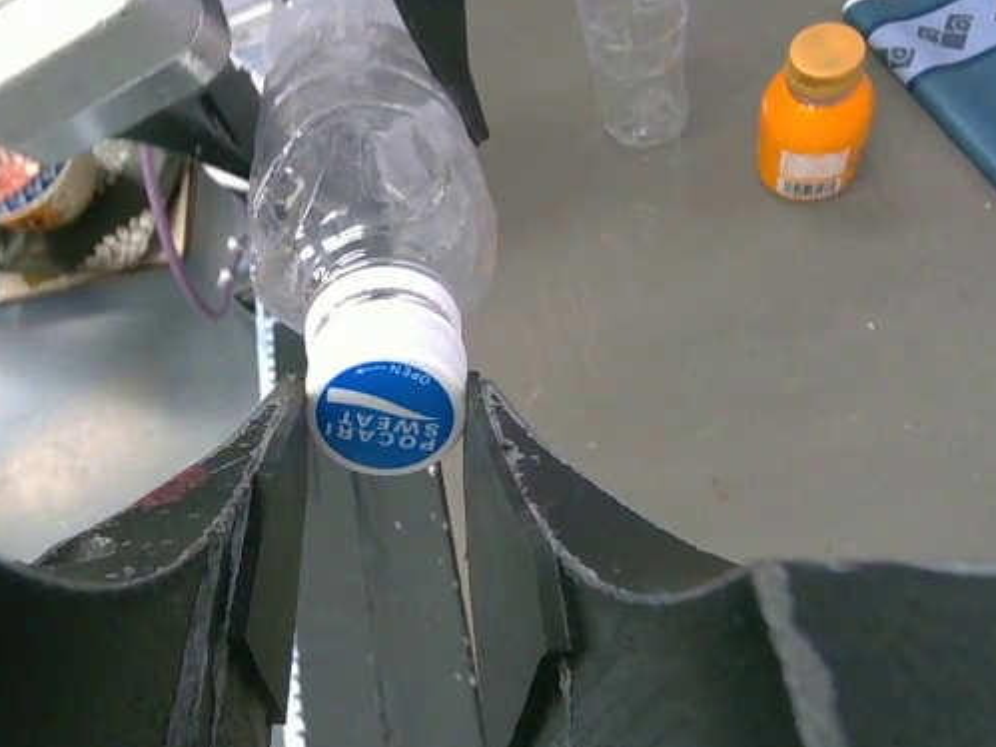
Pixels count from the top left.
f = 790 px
Q1. Tell me the distance from the viewpoint to the small orange bottle at pixel (819,102). Use centimeters. Leave out the unit.
A1. 44.7

Q2. The length of the white cap at pixel (384,322) is what in centimeters? Leave out the unit.
A2. 3.9

Q3. So how far is the white cap at pixel (384,322) from the small orange bottle at pixel (819,102) in centimeters? Leave out the unit.
A3. 40.9

Q4. What is the distance between the camera and the white cap at pixel (384,322) in centimeters? Leave out the unit.
A4. 13.6

Q5. More than 8 centimeters wide: is that true of the small orange bottle at pixel (819,102)? (Y/N)
A5. N

Q6. Width of the white cap at pixel (384,322) please. Use centimeters. Leave out the unit.
A6. 2.7

